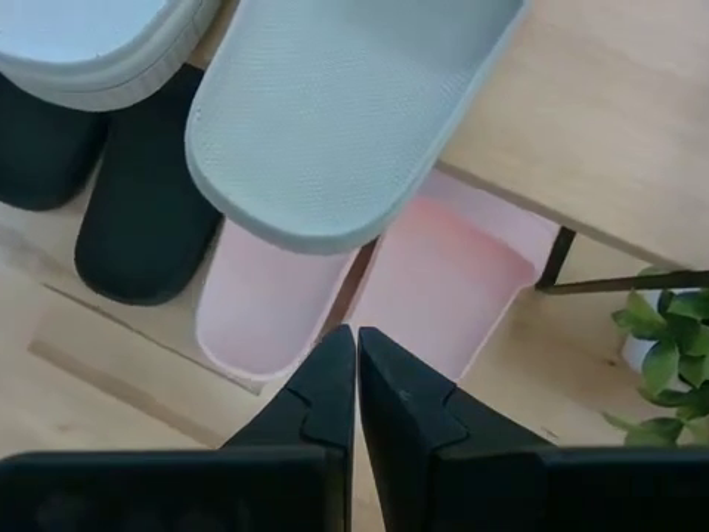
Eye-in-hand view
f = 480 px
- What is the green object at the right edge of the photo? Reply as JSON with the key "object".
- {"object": "plant"}
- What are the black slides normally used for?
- Wearing on the feet
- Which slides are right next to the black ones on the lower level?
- The pink slides
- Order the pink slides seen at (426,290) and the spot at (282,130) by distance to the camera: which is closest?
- the spot at (282,130)
